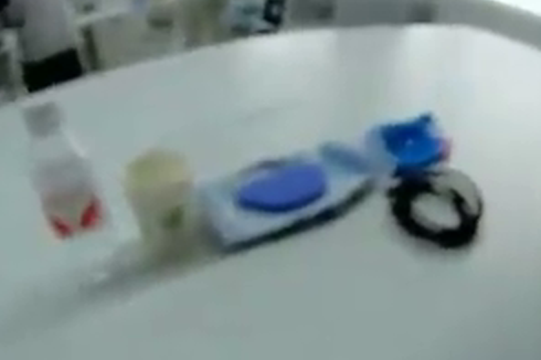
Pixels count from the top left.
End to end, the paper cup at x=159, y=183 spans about 100mm.
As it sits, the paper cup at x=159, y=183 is 78mm tall.
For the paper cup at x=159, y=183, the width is 55mm.
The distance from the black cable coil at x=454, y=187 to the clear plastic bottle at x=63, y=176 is 414mm.
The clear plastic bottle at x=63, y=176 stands 162mm high.
